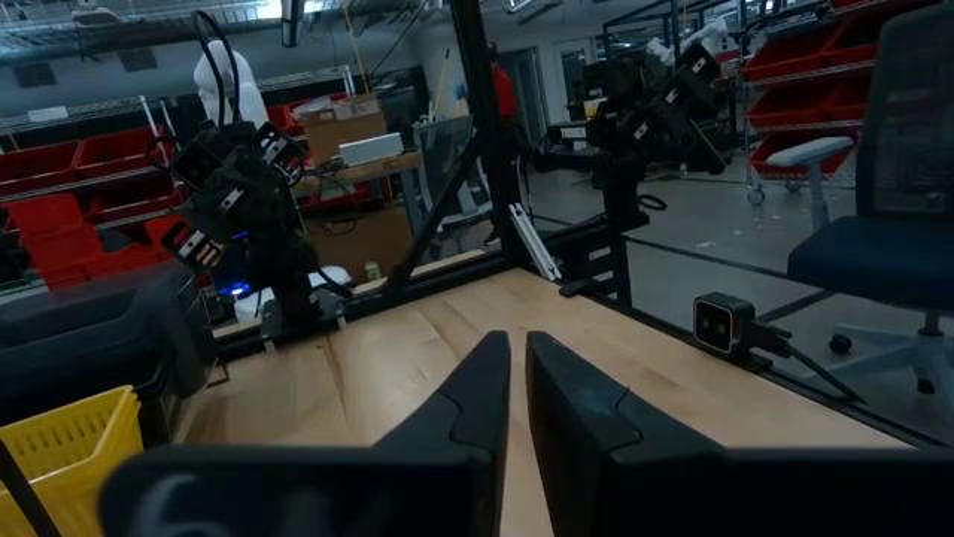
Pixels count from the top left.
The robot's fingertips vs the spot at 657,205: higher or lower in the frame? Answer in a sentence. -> In the frame, the robot's fingertips appear lower than the spot at 657,205.
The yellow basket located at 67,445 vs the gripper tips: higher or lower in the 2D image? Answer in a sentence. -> In the 2D image, the yellow basket located at 67,445 appears lower than the gripper tips.
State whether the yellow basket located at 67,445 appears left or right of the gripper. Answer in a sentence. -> The yellow basket located at 67,445 lies to the gripper's left.
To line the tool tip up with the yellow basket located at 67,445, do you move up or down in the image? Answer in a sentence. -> For pointing at the yellow basket located at 67,445, the required shift in the wrist image is down.
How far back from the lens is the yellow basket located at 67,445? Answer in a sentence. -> The image puts the yellow basket located at 67,445 at a depth of 349mm.
